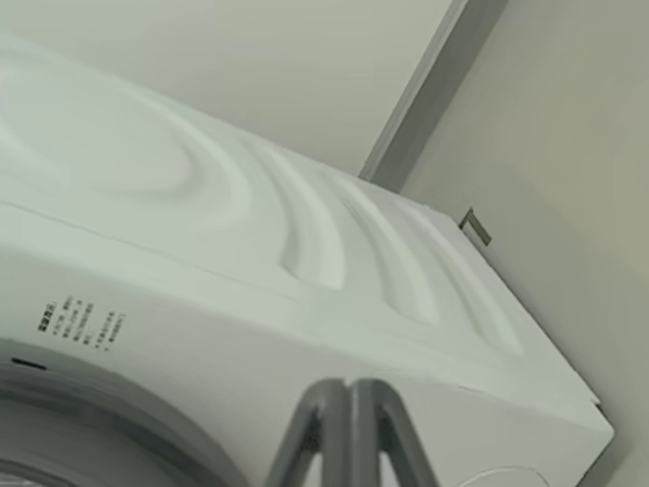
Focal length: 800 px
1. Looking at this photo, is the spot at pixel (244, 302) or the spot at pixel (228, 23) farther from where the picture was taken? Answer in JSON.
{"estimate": "spot at pixel (228, 23)"}
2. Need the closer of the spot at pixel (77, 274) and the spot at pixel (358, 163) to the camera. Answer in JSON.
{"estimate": "spot at pixel (77, 274)"}
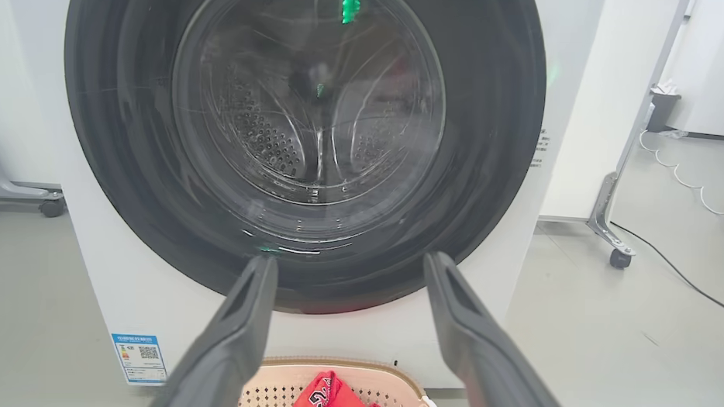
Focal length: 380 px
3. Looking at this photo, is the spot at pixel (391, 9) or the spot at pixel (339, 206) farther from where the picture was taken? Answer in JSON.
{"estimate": "spot at pixel (339, 206)"}
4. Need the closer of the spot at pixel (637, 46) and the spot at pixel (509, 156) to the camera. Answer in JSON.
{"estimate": "spot at pixel (509, 156)"}
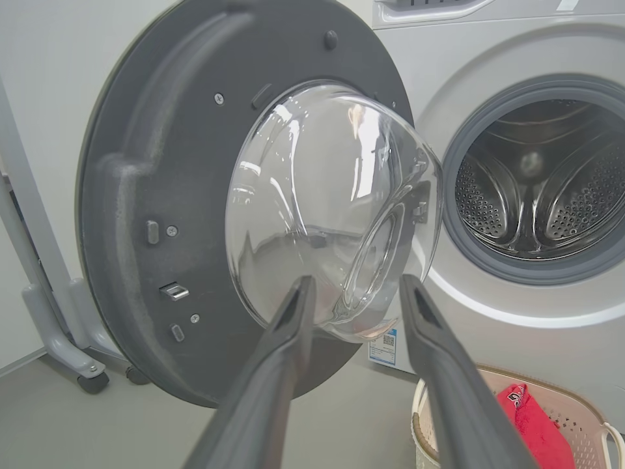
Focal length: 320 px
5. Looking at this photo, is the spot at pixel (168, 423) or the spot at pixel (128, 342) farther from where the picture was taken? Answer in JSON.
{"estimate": "spot at pixel (168, 423)"}
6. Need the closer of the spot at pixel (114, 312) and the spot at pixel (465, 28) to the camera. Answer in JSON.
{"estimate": "spot at pixel (114, 312)"}
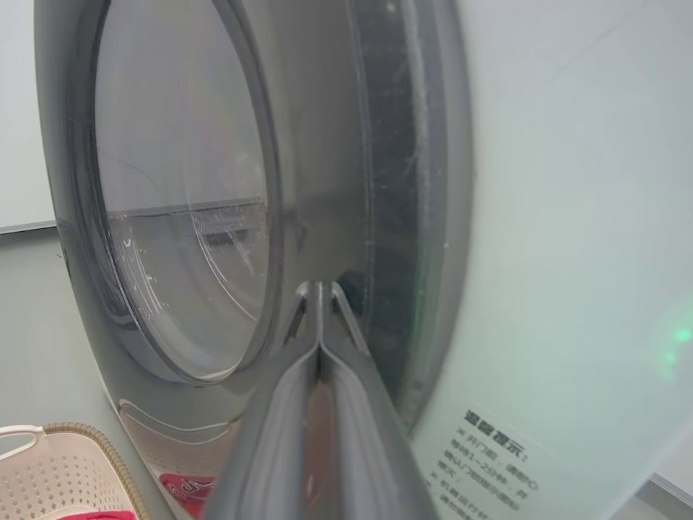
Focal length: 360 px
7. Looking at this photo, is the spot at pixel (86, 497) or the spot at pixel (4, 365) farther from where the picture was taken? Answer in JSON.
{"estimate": "spot at pixel (4, 365)"}
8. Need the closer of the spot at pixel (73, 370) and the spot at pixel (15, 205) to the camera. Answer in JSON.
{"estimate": "spot at pixel (73, 370)"}
